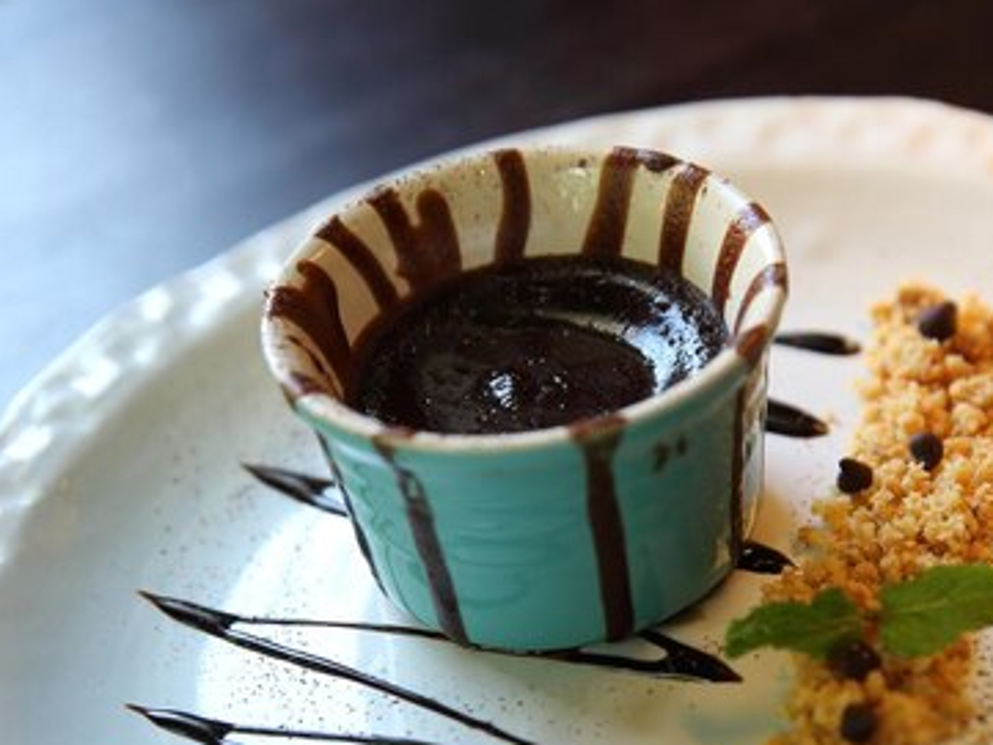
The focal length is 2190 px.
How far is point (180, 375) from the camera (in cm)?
39.3
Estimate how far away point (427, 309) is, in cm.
36.9
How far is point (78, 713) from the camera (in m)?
0.338
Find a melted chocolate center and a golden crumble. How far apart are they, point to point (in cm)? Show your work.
Melted chocolate center: pixel (535, 345), depth ≈ 36.1 cm
Golden crumble: pixel (900, 705), depth ≈ 31.1 cm
Offset in the image plane ≈ 7.8 cm
Depth offset = 36.1 − 31.1 = 5.0 cm
Straight-line distance = √(offset in the image plane² + depth offset²) = √(7.8² + 5.0²) = 9.3 cm
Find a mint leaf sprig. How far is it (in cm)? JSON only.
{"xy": [898, 617], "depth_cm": 31.7}
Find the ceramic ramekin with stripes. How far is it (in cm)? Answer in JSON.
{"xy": [543, 485], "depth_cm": 31.3}
